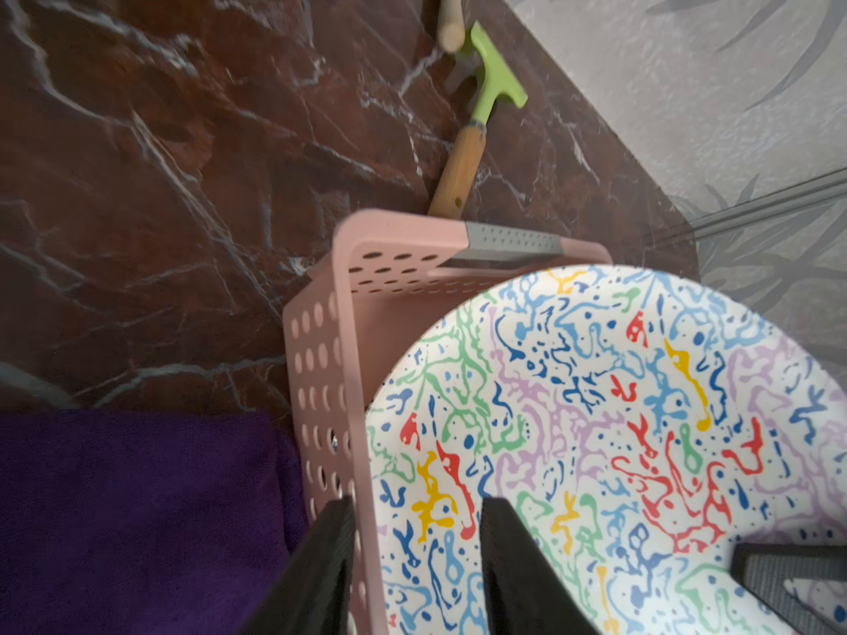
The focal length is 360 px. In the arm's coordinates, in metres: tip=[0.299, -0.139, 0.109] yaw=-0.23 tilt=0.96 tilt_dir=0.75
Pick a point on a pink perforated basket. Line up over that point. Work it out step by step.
Pink perforated basket: pixel (405, 265)
Spot straight below the gripper: (379, 505)
Error right in the picture ~ 0.025 m
Error up in the picture ~ 0.087 m
Picture right, in the arm's axes = (cos(yaw), sin(yaw)) = (cos(-0.23), sin(-0.23)) = (0.974, -0.228)
Picture up, in the arm's axes = (-sin(yaw), cos(yaw)) = (0.228, 0.974)
Move = error right * picture right + error up * picture up = 0.025 * (0.974, -0.228) + 0.087 * (0.228, 0.974) = (0.044, 0.079) m
Target = tip + move = (0.299, -0.139) + (0.044, 0.079) = (0.343, -0.060) m
Length of the move = sqrt(0.044**2 + 0.079**2) = 0.090 m
Lined up before moving (within 0.02 m)? 0.090 >= 0.02, so no
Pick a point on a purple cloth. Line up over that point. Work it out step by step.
Purple cloth: pixel (98, 521)
Spot straight below the gripper: (379, 505)
Error right in the picture ~ -0.067 m
Error up in the picture ~ -0.007 m
Picture right, in the arm's axes = (cos(yaw), sin(yaw)) = (cos(-0.23), sin(-0.23)) = (0.974, -0.228)
Picture up, in the arm's axes = (-sin(yaw), cos(yaw)) = (0.228, 0.974)
Move = error right * picture right + error up * picture up = -0.067 * (0.974, -0.228) + (-0.007) * (0.228, 0.974) = (-0.067, 0.008) m
Target = tip + move = (0.299, -0.139) + (-0.067, 0.008) = (0.232, -0.131) m
Length of the move = sqrt((-0.067)**2 + 0.008**2) = 0.067 m
Lined up before moving (within 0.02 m)? 0.067 >= 0.02, so no
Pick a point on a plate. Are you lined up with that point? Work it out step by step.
Plate: pixel (603, 395)
Spot straight below the gripper: (379, 505)
Error right in the picture ~ 0.139 m
Error up in the picture ~ 0.036 m
Picture right, in the arm's axes = (cos(yaw), sin(yaw)) = (cos(-0.23), sin(-0.23)) = (0.974, -0.228)
Picture up, in the arm's axes = (-sin(yaw), cos(yaw)) = (0.228, 0.974)
Move = error right * picture right + error up * picture up = 0.139 * (0.974, -0.228) + 0.036 * (0.228, 0.974) = (0.144, 0.003) m
Target = tip + move = (0.299, -0.139) + (0.144, 0.003) = (0.443, -0.136) m
Length of the move = sqrt(0.144**2 + 0.003**2) = 0.144 m
Lined up (within 0.02 m)? 0.144 >= 0.02, so no
